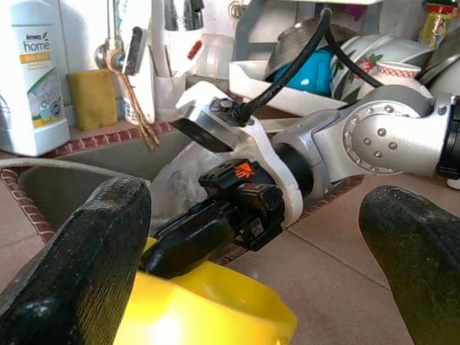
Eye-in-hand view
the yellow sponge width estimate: 6.6 cm.
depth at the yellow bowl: 14.4 cm.
